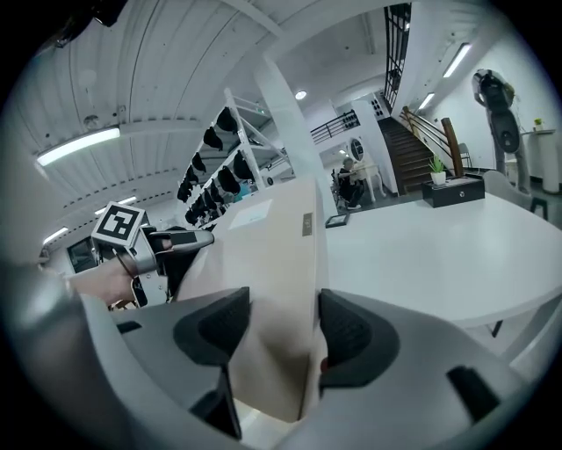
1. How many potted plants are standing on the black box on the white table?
There is one potted plant on the black box.
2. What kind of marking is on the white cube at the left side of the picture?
It has a black-and-white square marker pattern, like a fiducial tag.
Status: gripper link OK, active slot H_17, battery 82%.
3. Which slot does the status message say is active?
The active slot is H_17.
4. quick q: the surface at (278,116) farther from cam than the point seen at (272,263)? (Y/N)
Y
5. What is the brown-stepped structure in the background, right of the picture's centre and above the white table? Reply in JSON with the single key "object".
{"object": "staircase"}
